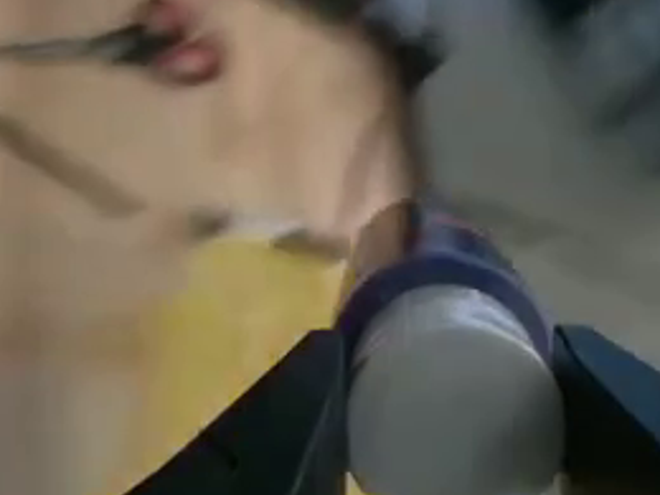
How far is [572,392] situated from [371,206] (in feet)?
2.014

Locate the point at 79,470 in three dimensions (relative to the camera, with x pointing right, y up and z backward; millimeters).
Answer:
(-126, -113, -432)

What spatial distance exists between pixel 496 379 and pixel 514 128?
3.045m

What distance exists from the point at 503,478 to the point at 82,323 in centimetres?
40.5

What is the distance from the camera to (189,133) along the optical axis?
0.595 m

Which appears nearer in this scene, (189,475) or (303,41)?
(189,475)

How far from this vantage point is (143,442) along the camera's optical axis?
461 millimetres

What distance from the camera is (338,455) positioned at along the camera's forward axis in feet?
0.293

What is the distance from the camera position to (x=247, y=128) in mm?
639

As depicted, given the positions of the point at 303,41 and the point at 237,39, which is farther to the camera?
the point at 303,41

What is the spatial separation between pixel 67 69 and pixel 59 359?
19.8 cm

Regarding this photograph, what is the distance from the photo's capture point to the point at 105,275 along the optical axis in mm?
495

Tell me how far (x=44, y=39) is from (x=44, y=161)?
0.310 feet

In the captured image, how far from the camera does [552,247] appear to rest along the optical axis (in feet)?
9.235

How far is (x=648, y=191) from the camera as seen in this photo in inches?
145.65

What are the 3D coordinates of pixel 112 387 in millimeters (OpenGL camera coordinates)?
(-118, -76, -465)

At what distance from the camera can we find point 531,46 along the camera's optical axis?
11.548 ft

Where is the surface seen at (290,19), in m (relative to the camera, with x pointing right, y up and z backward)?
(-0.034, 0.206, -0.747)

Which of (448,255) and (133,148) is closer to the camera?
(448,255)

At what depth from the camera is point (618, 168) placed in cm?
359.0

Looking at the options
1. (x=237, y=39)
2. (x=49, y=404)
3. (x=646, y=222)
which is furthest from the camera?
(x=646, y=222)

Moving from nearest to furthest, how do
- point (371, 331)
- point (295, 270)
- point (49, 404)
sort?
point (371, 331), point (49, 404), point (295, 270)

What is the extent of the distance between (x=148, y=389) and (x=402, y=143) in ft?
1.273
